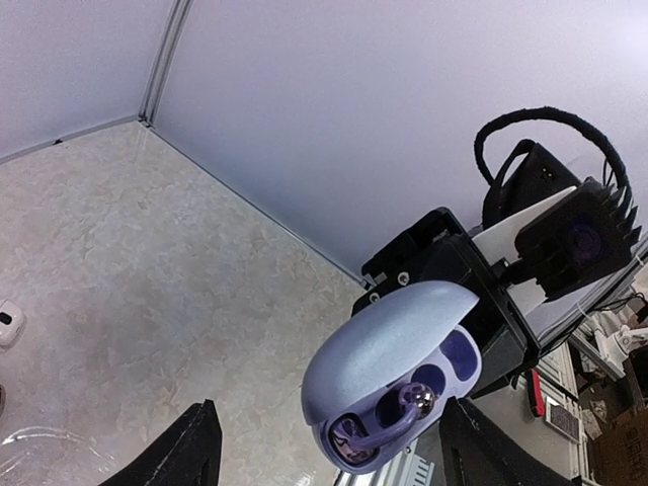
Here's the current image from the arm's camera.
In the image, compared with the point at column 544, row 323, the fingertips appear lower.
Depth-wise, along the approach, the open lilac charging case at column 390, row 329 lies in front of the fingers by 0.6 in.
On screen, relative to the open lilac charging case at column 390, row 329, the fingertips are lower.
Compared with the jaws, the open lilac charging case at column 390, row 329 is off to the right.
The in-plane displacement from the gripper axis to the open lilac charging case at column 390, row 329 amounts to 0.7 in right and 0.8 in up.
